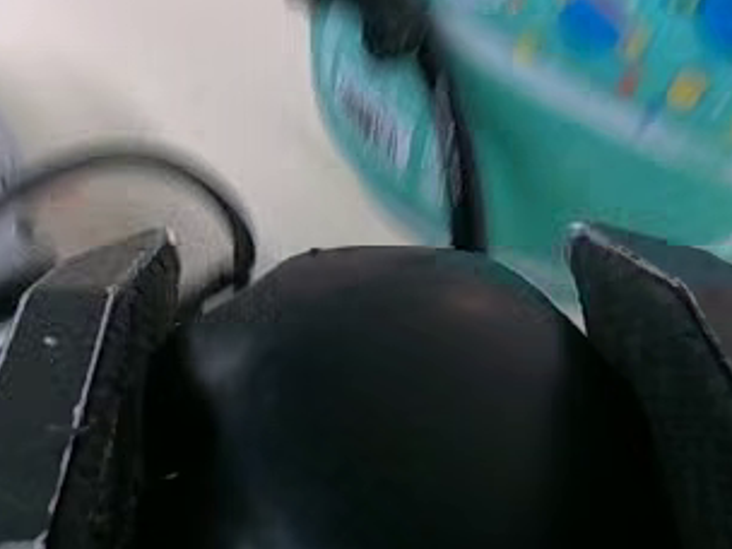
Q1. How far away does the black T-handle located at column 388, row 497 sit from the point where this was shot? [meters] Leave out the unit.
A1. 0.074

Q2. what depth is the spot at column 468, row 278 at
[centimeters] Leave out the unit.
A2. 9.1

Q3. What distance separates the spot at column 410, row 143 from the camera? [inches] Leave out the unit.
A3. 10.4

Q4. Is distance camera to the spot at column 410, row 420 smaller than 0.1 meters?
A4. Yes.

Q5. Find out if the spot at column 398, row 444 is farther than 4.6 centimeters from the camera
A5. Yes.

